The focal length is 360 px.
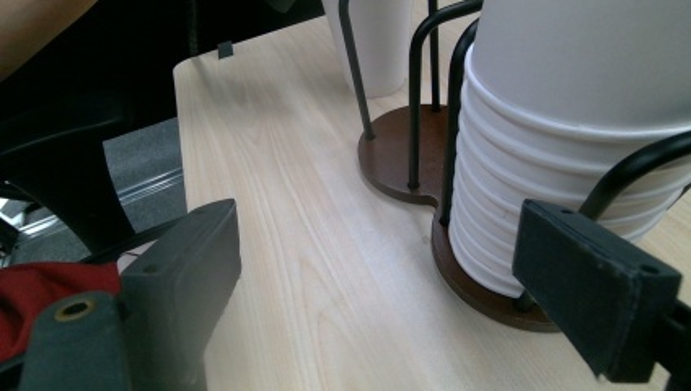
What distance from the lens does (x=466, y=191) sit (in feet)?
0.548

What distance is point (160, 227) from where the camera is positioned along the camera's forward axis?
449 mm

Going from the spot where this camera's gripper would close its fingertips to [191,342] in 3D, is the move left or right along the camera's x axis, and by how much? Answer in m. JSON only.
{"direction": "left", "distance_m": 0.039}

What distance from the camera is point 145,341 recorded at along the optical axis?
6.3 centimetres

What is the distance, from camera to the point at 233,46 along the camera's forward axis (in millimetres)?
484

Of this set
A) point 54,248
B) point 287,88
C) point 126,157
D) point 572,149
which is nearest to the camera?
point 572,149

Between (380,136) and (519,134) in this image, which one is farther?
(380,136)

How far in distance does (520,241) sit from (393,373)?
0.119 m

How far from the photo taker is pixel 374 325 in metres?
0.199

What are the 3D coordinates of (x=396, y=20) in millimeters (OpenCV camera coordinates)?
(44, -147, 296)

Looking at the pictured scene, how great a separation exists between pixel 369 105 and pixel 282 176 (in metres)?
0.115

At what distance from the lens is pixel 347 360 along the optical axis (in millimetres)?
189

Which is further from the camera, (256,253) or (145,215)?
(145,215)

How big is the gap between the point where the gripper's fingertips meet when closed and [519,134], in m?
0.056

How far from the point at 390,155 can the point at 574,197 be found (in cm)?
16.1

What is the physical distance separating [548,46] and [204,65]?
1.469ft

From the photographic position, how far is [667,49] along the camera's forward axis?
0.085 m

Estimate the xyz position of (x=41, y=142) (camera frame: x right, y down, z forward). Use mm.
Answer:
(-320, -55, 371)

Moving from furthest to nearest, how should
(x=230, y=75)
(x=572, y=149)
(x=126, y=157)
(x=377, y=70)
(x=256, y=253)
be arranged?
(x=126, y=157), (x=230, y=75), (x=377, y=70), (x=256, y=253), (x=572, y=149)

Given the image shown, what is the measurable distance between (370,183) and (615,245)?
0.202 metres

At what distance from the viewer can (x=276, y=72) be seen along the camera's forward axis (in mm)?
414

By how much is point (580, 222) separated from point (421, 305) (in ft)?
0.440

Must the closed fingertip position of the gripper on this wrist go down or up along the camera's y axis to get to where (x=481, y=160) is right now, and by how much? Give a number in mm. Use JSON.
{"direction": "up", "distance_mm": 20}

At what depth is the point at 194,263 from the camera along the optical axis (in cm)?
7.1

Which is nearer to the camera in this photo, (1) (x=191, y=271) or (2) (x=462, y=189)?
(1) (x=191, y=271)

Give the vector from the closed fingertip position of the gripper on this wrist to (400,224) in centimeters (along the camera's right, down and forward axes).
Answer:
(2.9, 1.3, 13.0)

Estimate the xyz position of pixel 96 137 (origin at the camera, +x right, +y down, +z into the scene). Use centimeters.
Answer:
(-27.0, -6.2, 38.3)
